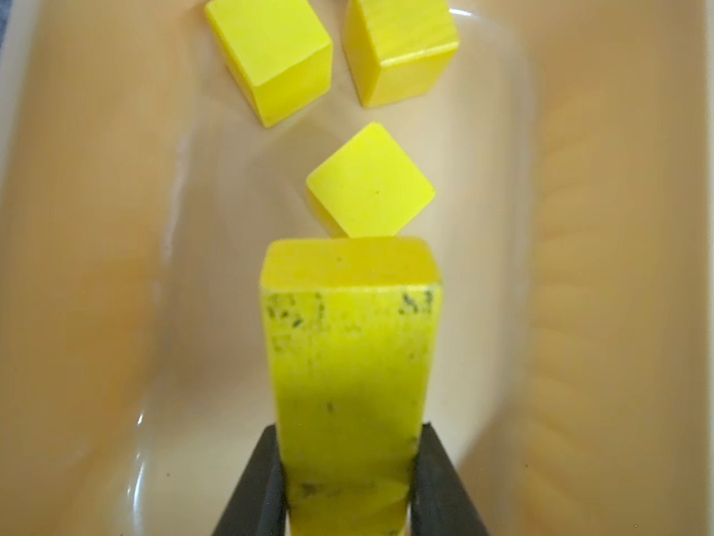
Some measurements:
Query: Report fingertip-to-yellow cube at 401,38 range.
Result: The fingertips are 0.113 m from the yellow cube at 401,38.
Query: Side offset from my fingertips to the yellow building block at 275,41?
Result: 0.022 m to the left to line up with the yellow building block at 275,41.
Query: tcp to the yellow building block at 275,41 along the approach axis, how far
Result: Around 0.067 m to go.
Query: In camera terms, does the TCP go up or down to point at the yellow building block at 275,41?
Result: Up, in the image.
